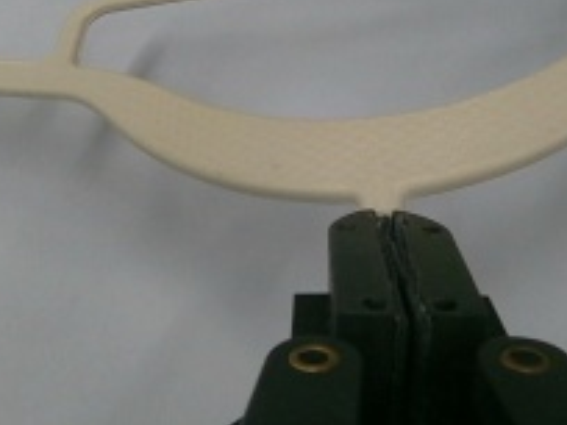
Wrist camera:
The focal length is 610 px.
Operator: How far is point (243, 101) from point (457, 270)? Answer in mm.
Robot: 100 millimeters
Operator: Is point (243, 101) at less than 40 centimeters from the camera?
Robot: yes
